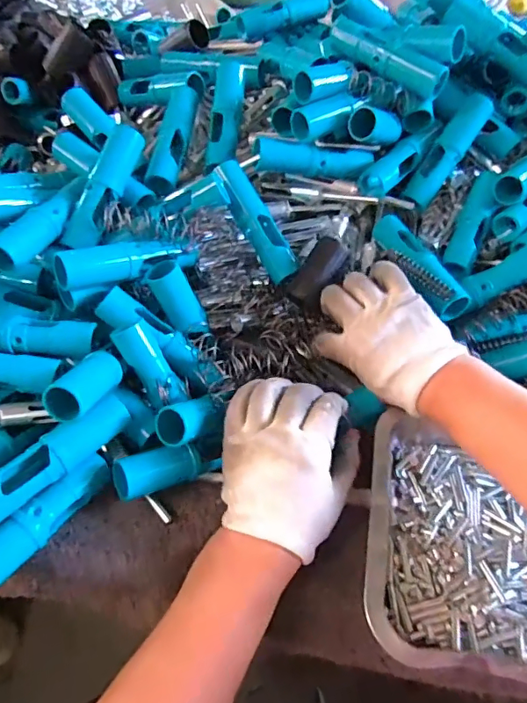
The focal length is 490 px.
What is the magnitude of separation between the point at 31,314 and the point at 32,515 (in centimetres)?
16.4

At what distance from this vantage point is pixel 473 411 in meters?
0.336

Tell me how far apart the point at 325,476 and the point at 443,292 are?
0.192 m

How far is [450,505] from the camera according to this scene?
0.375 meters

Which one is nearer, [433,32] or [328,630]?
[328,630]

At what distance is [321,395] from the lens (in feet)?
1.186

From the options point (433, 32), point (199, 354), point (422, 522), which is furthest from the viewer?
point (433, 32)

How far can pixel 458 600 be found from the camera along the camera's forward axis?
1.083ft

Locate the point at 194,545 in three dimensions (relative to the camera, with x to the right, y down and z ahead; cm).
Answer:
(-4.9, 13.9, 35.2)

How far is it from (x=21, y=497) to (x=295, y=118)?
39.1 centimetres

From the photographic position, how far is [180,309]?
41.2 centimetres

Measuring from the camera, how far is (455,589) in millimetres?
335

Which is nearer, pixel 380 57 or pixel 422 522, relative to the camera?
pixel 422 522

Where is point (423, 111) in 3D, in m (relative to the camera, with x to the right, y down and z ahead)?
(0.159, -0.238, 0.485)

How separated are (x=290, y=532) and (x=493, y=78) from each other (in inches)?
20.59

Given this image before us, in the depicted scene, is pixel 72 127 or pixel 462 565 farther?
pixel 72 127

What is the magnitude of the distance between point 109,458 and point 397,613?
0.231 meters

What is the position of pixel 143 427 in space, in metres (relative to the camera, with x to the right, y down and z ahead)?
(-0.094, 0.060, 0.385)

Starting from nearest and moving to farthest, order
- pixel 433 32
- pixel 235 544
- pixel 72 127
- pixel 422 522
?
pixel 235 544 → pixel 422 522 → pixel 433 32 → pixel 72 127

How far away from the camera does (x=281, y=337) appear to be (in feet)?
1.350

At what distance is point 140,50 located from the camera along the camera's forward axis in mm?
648

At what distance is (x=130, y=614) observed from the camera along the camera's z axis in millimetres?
343

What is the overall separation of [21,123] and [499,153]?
0.567 m
